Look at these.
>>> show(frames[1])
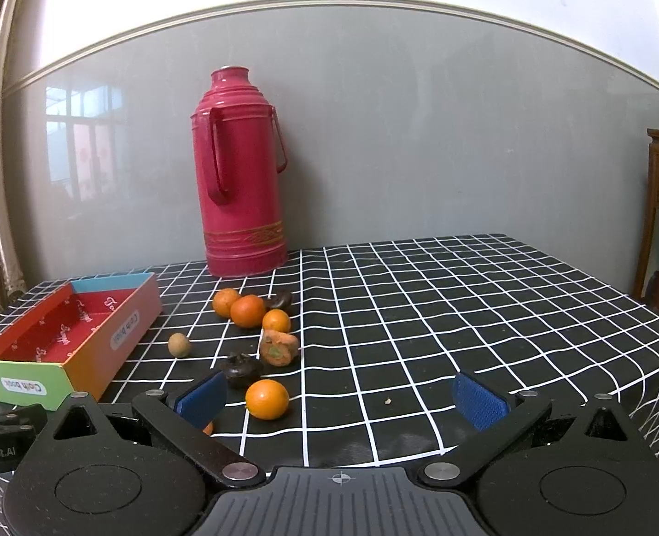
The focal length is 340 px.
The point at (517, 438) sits 2.4 in from the camera.
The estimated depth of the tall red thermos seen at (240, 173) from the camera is 20.3 in.
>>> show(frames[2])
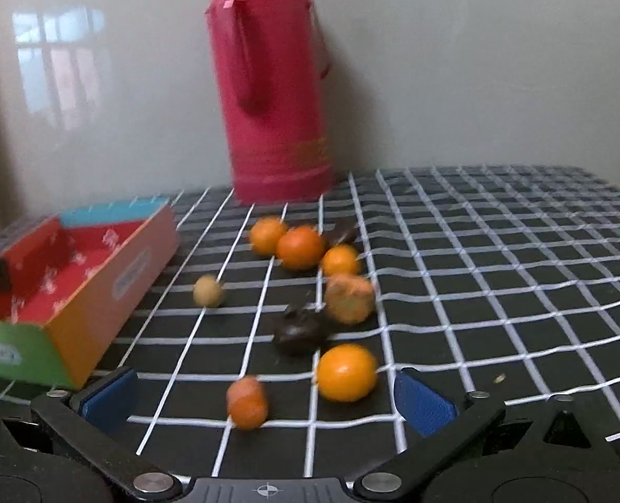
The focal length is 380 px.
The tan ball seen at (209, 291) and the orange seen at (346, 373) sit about 5.7 in from each other.
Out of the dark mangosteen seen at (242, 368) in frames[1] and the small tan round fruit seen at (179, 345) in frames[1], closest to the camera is the dark mangosteen.
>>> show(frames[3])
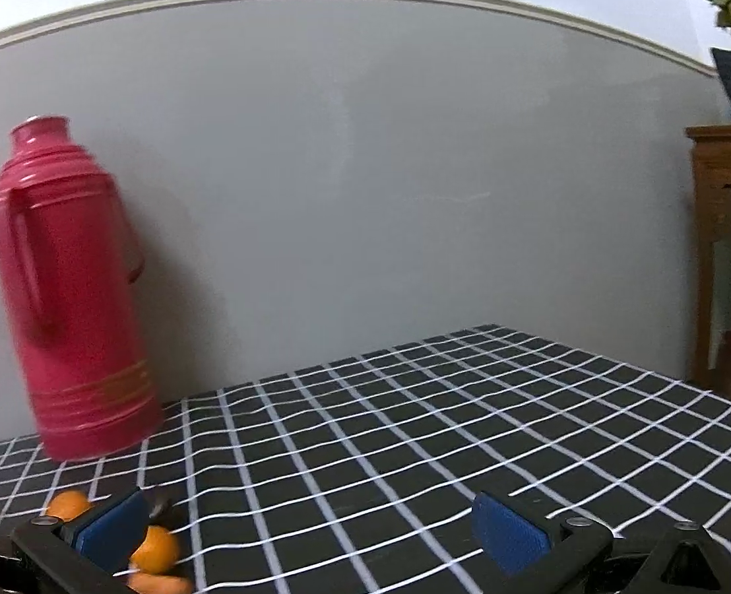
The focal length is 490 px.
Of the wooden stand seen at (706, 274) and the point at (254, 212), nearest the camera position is the point at (254, 212).
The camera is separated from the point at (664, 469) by 11.5 in.
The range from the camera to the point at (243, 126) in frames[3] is 23.6 in.
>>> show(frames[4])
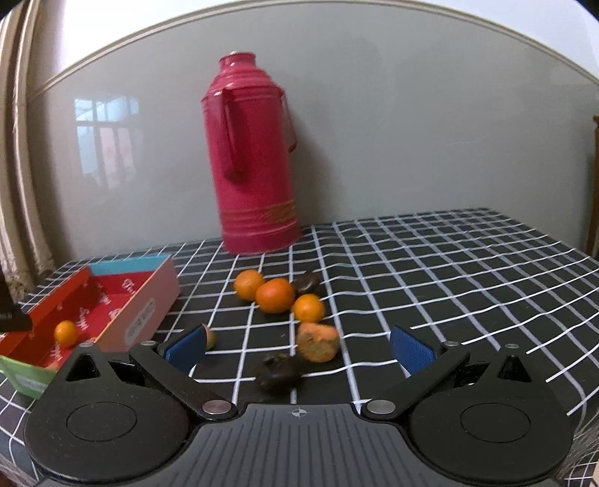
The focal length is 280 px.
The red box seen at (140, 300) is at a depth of 10.2 in.
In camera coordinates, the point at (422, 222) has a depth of 21.2 in.
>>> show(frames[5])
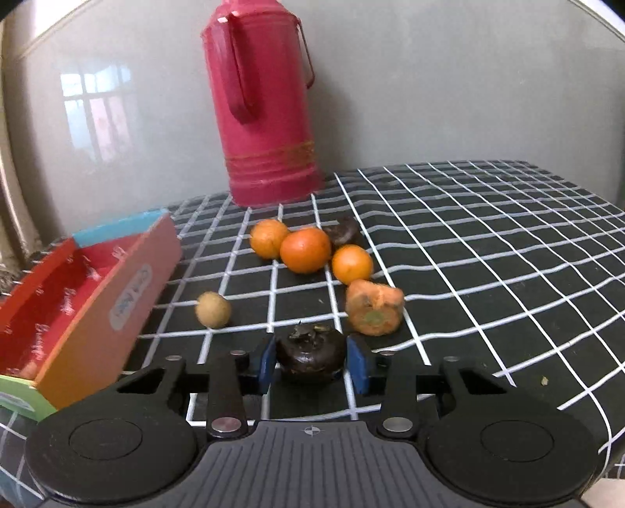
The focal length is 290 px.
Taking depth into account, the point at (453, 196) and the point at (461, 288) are 8.1 in apart.
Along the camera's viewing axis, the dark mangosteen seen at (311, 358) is 5.0 in out.
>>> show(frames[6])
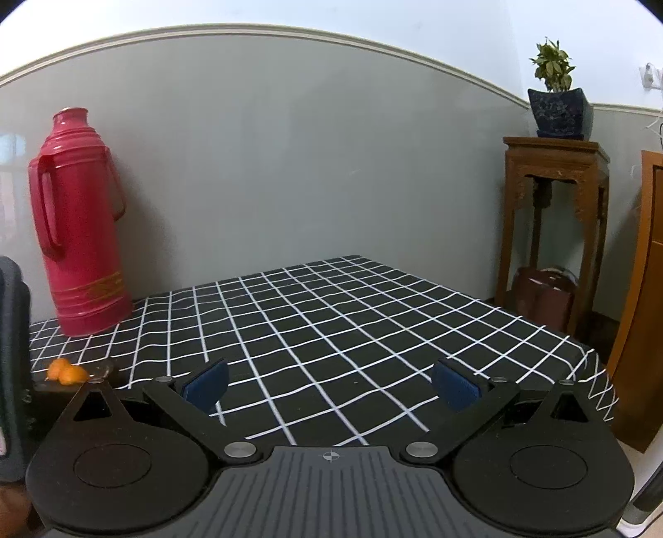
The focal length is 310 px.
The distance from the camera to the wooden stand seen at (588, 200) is 23.2 in.
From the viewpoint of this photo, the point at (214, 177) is 21.2 in away.
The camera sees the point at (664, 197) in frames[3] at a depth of 36.2 in.
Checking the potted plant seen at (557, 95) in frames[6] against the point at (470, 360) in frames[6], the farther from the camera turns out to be the potted plant seen at (557, 95) in frames[6].
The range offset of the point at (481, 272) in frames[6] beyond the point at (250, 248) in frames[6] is 15.5 in.
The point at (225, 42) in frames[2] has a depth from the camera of 16.7 in.
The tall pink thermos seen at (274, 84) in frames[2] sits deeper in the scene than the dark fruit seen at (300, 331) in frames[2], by 8.2 in.
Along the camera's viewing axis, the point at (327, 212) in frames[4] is 23.7 in out.
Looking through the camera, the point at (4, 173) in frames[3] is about 15.5 in away.
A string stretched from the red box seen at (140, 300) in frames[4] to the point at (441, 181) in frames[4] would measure 25.2 in.
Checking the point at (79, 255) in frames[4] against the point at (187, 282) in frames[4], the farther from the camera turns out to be the point at (79, 255) in frames[4].
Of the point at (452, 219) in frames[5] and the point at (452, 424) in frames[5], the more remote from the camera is the point at (452, 219) in frames[5].
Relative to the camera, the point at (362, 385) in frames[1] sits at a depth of 10.9 in.
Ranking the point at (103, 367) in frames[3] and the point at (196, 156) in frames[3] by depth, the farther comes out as the point at (196, 156) in frames[3].
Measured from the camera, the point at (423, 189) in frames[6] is 30.7 in away.
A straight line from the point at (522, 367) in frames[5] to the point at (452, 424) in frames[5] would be 4.8 in long.
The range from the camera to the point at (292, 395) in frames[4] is 7.6 in.
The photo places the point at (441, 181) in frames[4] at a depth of 23.0 in.
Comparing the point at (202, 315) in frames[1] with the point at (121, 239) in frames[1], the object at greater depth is the point at (121, 239) in frames[1].
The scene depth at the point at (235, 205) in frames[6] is 22.5 in.
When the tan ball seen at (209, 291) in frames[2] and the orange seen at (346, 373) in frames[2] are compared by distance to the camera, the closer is the orange.
